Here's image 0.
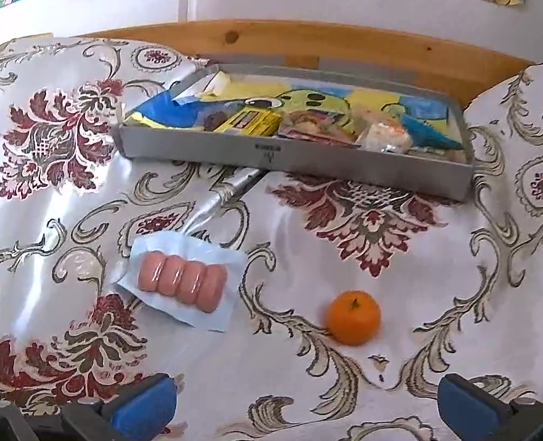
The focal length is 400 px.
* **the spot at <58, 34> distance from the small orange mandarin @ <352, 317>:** 0.794 metres.
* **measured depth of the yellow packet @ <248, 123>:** 0.433 metres.
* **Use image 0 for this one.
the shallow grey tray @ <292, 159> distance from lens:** 0.363 metres.
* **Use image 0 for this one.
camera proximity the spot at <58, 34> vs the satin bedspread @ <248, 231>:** The satin bedspread @ <248, 231>.
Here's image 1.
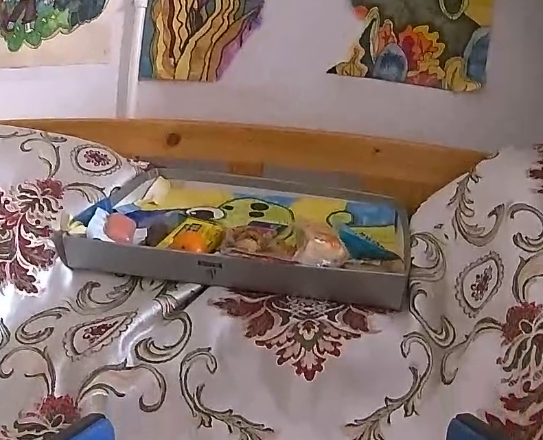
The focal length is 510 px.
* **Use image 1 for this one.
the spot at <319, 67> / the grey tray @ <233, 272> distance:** 0.406 metres.
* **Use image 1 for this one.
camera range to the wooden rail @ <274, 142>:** 0.712 metres.
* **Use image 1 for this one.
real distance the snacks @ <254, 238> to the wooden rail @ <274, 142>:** 0.237 metres.
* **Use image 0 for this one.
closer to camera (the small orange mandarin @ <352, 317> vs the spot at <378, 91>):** The small orange mandarin @ <352, 317>.
